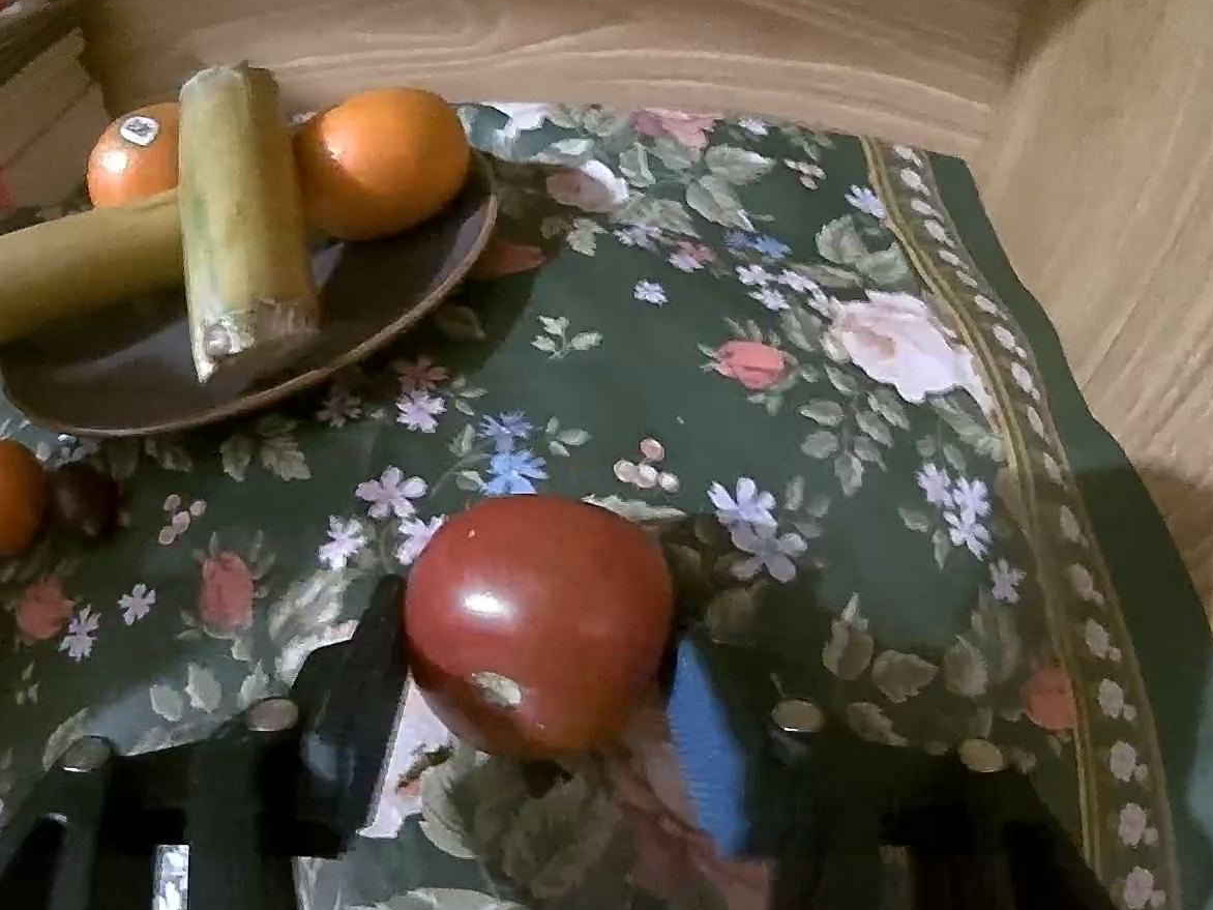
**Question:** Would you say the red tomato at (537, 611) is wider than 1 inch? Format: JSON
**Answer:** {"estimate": true}

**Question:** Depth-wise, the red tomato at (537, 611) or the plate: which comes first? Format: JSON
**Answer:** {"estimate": "red tomato"}

